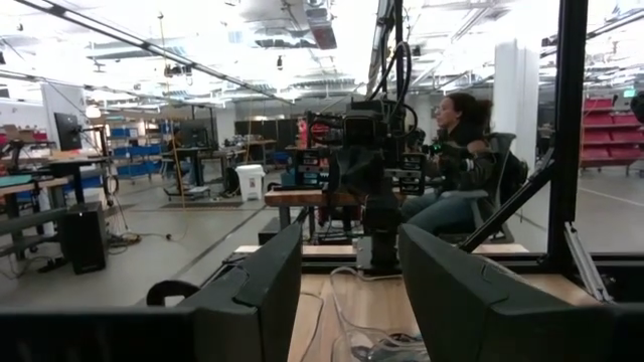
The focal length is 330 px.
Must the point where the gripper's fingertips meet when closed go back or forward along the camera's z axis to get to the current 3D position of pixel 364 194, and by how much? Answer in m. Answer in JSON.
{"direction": "forward", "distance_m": 0.325}

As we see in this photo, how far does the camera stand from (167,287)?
2.058 feet

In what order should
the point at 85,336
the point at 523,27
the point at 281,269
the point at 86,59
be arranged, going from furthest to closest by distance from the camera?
the point at 86,59 > the point at 523,27 > the point at 281,269 > the point at 85,336

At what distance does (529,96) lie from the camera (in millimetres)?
4580

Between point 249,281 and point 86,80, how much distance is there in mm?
6490

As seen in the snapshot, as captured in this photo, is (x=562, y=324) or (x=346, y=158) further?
(x=346, y=158)

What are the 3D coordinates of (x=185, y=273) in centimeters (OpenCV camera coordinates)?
(-125.1, 80.9, 293.2)

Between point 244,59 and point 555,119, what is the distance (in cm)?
563.6

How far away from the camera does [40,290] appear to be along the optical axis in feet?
8.956

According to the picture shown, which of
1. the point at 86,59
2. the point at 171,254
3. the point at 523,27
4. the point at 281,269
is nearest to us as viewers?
the point at 281,269

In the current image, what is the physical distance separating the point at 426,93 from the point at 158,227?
4557 mm

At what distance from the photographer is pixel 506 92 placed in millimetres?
4631

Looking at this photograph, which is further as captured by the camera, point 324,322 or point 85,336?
point 324,322

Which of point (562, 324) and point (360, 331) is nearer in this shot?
point (562, 324)

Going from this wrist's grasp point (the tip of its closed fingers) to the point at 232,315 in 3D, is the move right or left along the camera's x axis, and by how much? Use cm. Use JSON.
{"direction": "left", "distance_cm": 2.3}

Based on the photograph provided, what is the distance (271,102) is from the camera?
19.290 feet

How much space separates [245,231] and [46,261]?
6.608 ft

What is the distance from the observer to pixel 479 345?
2.45 inches

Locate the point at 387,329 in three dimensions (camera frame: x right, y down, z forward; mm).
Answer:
(103, 235, 524)

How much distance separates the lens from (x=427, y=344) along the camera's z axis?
0.086m

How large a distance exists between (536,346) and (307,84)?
19.186 feet

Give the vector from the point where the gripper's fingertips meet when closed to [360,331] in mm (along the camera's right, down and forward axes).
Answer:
(49, 219, 414)

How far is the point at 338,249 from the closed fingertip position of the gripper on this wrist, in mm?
780

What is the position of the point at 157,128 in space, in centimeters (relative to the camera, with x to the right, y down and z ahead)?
(-297.7, -99.0, 579.4)

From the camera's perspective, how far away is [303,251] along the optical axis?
0.859m

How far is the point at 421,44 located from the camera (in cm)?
516.6

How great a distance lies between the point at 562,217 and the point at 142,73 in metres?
6.271
